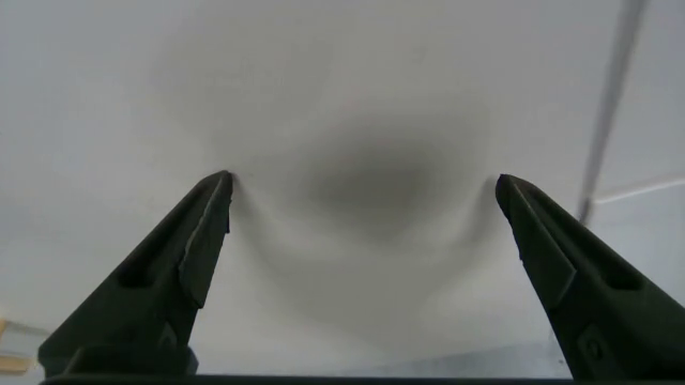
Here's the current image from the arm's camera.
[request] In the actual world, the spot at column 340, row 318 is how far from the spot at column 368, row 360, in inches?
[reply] 3.6 in
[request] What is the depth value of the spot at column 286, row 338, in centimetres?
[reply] 26.2 cm
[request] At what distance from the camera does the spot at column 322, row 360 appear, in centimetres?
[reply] 30.2 cm
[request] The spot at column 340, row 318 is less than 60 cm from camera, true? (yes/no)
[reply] Yes
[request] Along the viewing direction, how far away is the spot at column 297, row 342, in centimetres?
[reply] 27.1 cm
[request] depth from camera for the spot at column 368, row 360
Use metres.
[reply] 0.309 m
